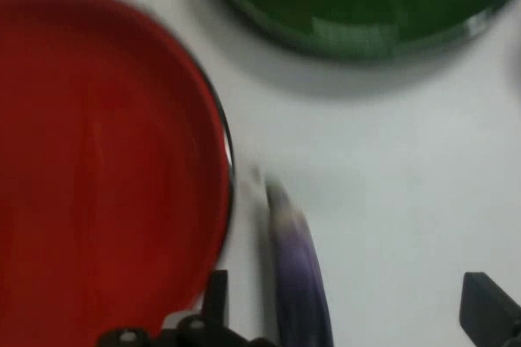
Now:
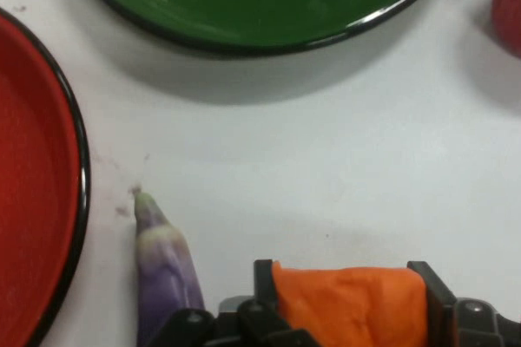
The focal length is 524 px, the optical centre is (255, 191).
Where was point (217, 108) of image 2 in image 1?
[321, 103]
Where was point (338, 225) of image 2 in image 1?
[420, 205]
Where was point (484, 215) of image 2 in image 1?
out of view
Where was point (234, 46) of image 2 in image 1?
[344, 54]
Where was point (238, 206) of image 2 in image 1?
[339, 186]
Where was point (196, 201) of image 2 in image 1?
[305, 181]
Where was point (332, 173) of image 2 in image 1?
[416, 162]
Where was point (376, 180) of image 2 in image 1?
[452, 169]
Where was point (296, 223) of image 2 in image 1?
[387, 202]
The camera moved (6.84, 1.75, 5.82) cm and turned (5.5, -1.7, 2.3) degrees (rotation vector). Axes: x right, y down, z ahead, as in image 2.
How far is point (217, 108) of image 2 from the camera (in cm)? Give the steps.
Same point in image 1: (321, 103)
Lens distortion: small
Corrected for the turn = (321, 103) rotated by (-5.5, 1.7, -2.3) degrees = (333, 151)
Shift in x = 333 - 217 = 116 px
Pixels from centre = 333 - 255 = 78 px
Depth = (focal length * move right - pixels from centre * move ahead) / shift = (524 * 6.84 - 78 * 5.82) / 116 = (3584.16 - 453.96) / 116 = 3130.2 / 116 = 27.0 cm
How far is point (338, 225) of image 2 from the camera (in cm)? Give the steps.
Same point in image 1: (420, 205)
Lens distortion: small
Corrected for the turn = (420, 205) rotated by (-5.5, 1.7, -2.3) degrees = (440, 249)
Shift in x = 440 - 338 = 102 px
Pixels from centre = 440 - 255 = 185 px
Depth = (focal length * move right - pixels from centre * move ahead) / shift = (524 * 6.84 - 185 * 5.82) / 102 = (3584.16 - 1076.7) / 102 = 2507.46 / 102 = 24.6 cm
